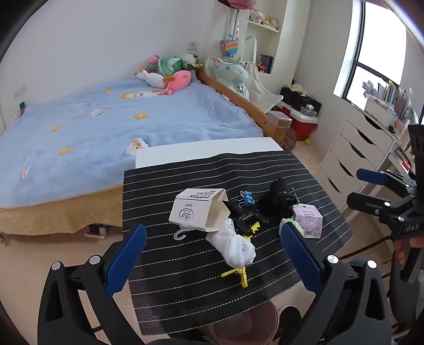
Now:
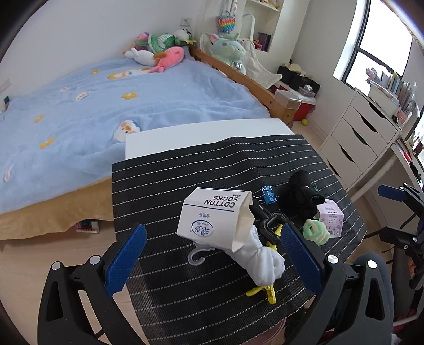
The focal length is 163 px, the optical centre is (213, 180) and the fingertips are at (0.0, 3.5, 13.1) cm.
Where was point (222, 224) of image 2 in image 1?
[199, 210]
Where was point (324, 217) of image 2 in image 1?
[300, 218]
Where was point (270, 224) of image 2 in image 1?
[247, 220]
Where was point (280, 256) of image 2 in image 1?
[250, 244]
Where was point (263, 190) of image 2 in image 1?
[242, 194]
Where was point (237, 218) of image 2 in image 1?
[210, 206]
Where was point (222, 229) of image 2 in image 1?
[200, 213]
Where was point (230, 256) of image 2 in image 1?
[210, 242]
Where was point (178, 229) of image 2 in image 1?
[170, 217]
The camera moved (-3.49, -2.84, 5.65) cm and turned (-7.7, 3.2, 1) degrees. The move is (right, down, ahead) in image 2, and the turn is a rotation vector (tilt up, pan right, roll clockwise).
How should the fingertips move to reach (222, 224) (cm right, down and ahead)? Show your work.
Same point in image 1: (199, 210)
Lens distortion: small
Without the rotation = (199, 210) rotated by (7.7, -3.2, -1) degrees = (190, 188)
Shift in y = 188 − 224 = -36 px
Pixels from centre = 188 − 180 = 8 px
Depth = (focal length × move down − pixels from centre × move ahead) / shift = (163 × (-2.84) − 8 × 5.65) / (-36) = (-462.92 − 45.2) / (-36) = -508.12 / (-36) = 14.1 cm
Right of the camera = (x − centre x) × depth / focal length = (222 − 213) × 14.1 / 163 = 0.8 cm
Down from the camera = (y − centre y) × depth / focal length = (224 − 180) × 14.1 / 163 = 3.8 cm
Offset = (right, down, depth) − fingertips = (0.8, 3.8, 14.1) − (0.0, 3.5, 13.1) = (0.8, 0.3, 1.0) cm
Would closing now pinch that exact spot? maybe
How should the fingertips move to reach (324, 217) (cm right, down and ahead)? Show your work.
Same point in image 1: (300, 218)
Lens distortion: too large to triangulate
Depth ≈ 20.7 cm
Right of the camera ≈ 17.1 cm
Down from the camera ≈ 5.8 cm
Offset = (right, down, depth) − fingertips = (17.1, 5.8, 20.7) − (0.0, 3.5, 13.1) = (17.1, 2.3, 7.6) cm
Would closing now pinch that exact spot? no
